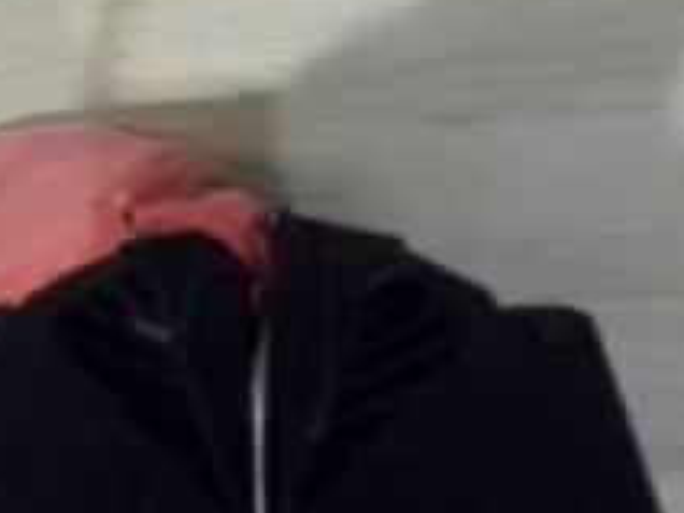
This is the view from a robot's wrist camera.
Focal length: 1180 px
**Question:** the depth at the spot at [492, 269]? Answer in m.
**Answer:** 0.296m

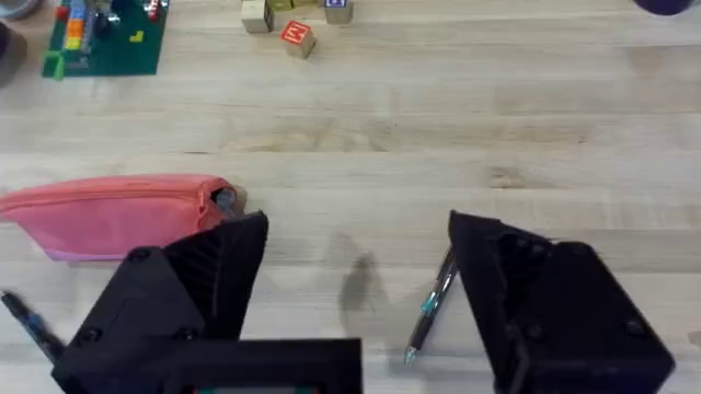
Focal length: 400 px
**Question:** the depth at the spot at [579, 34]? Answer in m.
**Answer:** 0.502m

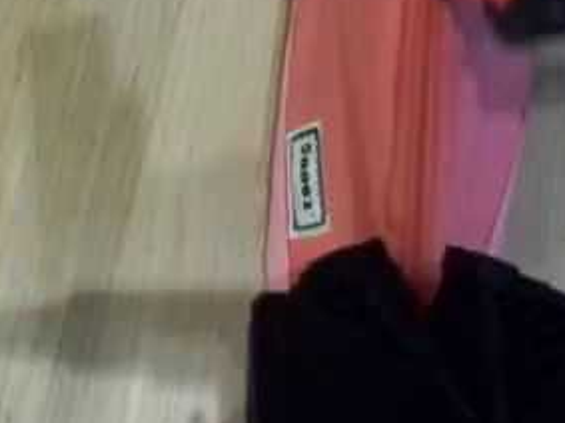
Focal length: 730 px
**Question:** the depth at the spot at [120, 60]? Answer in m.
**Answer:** 0.292m

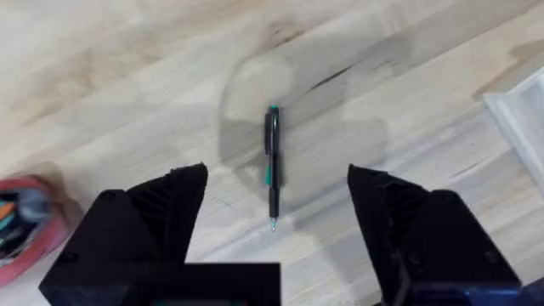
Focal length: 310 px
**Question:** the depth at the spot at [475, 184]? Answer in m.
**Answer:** 0.373m

